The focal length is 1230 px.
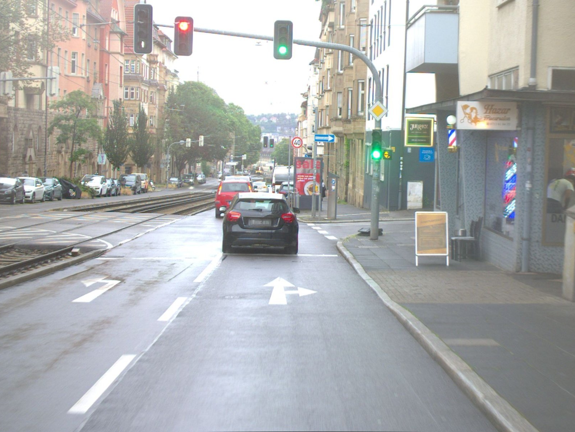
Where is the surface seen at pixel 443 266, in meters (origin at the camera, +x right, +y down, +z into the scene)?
(3.00, 0.97, 23.70)

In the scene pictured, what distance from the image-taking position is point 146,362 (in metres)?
11.3

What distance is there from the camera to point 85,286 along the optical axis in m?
19.7

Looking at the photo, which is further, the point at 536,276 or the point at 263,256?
the point at 263,256

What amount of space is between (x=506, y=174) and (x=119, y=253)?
29.9 ft

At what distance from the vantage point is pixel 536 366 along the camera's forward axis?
34.0 feet

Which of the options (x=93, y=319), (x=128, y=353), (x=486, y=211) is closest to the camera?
(x=128, y=353)

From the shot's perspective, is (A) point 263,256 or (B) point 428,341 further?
(A) point 263,256

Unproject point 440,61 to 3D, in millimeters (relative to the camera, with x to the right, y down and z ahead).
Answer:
(3206, -3202, 25711)

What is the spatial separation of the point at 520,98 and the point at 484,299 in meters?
4.69

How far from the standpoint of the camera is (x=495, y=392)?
899 cm

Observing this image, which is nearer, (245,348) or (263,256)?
(245,348)

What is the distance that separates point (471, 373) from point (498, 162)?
1583 cm

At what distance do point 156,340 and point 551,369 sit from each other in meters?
4.51

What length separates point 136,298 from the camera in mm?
17628

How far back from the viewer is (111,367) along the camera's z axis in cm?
1078

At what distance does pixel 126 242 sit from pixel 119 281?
1215cm

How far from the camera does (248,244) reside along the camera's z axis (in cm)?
2777

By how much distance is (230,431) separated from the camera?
808cm

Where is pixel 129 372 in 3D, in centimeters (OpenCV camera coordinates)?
(-135, 133, 1057)

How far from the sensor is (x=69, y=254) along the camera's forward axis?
90.3ft

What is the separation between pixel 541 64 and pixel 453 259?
5.70 meters

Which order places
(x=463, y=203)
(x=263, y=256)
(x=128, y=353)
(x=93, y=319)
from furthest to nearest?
1. (x=463, y=203)
2. (x=263, y=256)
3. (x=93, y=319)
4. (x=128, y=353)
